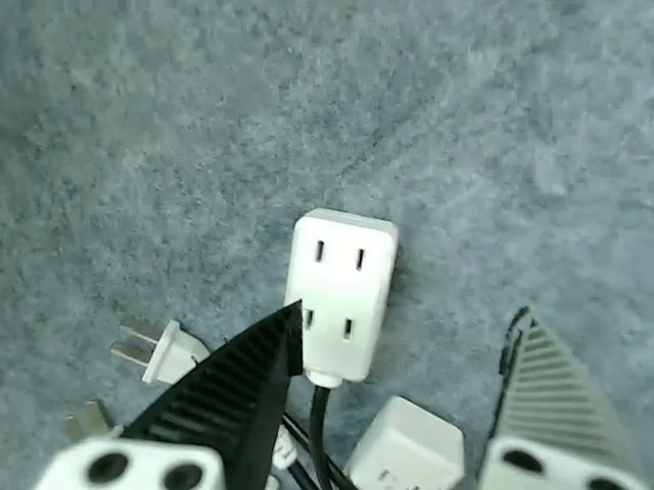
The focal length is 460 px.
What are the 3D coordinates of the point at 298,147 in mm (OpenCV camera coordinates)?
(-8, -30, 141)

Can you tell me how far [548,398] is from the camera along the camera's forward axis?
0.088 metres

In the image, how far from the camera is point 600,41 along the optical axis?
0.386ft

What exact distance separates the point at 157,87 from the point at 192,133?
1.7 cm

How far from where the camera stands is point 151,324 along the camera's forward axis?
17.6cm

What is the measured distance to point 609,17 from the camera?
116 millimetres

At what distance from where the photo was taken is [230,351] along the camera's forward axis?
4.09 inches

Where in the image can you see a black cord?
[319,430]

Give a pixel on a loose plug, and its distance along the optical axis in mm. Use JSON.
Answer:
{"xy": [154, 350], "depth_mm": 179}

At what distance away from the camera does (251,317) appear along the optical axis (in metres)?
0.167

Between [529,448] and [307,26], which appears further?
[307,26]

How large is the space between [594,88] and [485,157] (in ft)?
0.103

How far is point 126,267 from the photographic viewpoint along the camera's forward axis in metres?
0.169

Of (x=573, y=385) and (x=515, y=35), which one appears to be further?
(x=515, y=35)

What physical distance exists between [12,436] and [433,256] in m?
0.210

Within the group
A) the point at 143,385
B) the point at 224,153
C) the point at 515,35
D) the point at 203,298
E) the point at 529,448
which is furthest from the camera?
the point at 143,385

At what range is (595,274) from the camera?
139mm

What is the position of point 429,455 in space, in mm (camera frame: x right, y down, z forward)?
(33, 68, 149)

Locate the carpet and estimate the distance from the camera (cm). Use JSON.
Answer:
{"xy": [491, 123], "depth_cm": 12.9}

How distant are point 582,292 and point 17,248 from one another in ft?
0.647
